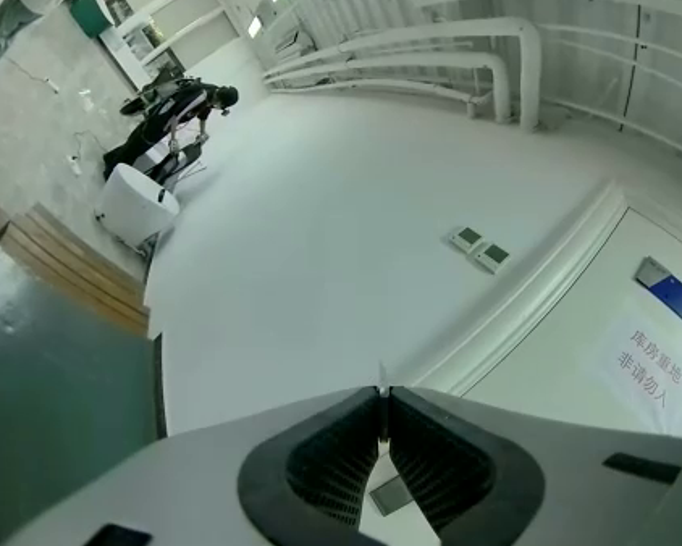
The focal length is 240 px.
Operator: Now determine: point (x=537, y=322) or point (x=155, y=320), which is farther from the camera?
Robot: point (x=155, y=320)
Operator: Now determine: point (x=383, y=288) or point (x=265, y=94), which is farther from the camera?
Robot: point (x=265, y=94)
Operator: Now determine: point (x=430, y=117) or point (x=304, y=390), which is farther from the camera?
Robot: point (x=430, y=117)
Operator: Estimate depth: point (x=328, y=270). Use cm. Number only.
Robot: 93.2
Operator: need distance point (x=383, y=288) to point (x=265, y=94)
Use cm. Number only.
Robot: 568.5
